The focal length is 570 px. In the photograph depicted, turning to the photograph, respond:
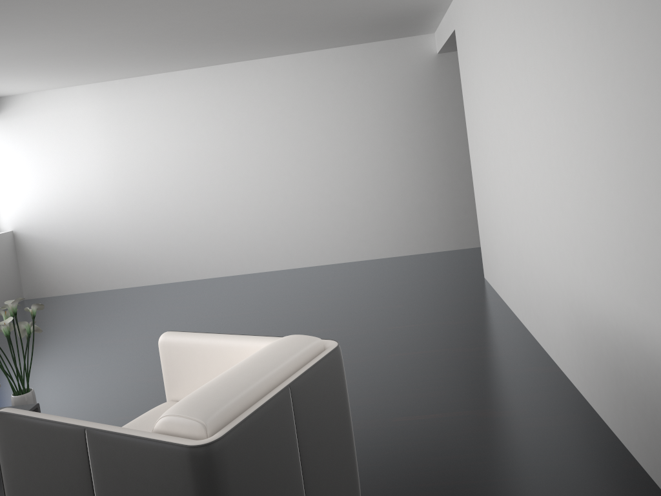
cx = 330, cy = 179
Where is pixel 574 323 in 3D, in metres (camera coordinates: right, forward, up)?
(1.18, 2.75, -0.70)

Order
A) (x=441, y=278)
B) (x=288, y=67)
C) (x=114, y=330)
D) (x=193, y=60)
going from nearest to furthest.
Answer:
(x=114, y=330), (x=441, y=278), (x=193, y=60), (x=288, y=67)

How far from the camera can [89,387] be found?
3.75 m

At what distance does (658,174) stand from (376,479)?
1.57m

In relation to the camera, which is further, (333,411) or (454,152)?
(454,152)

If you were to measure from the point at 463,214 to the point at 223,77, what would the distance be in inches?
127

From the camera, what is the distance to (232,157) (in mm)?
6732

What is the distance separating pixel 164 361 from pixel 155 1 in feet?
8.27

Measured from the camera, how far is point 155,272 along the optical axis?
689 cm

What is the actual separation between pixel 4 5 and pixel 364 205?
4.18 metres

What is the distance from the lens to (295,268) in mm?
6758

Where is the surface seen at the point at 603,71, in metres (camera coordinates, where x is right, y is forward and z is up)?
(0.98, 2.04, 0.39)

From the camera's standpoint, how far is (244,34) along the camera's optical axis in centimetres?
525

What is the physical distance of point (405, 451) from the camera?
8.12ft

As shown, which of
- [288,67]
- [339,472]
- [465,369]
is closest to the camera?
[339,472]

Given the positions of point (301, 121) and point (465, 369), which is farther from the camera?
point (301, 121)

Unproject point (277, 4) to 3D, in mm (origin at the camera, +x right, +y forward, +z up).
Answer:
(-408, 4357, 1345)

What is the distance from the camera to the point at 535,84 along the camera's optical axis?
2885mm

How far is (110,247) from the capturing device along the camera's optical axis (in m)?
6.91

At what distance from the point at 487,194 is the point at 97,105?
187 inches

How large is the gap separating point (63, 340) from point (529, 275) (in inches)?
155

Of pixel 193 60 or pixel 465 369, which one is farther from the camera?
pixel 193 60

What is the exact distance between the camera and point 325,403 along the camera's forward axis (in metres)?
1.87
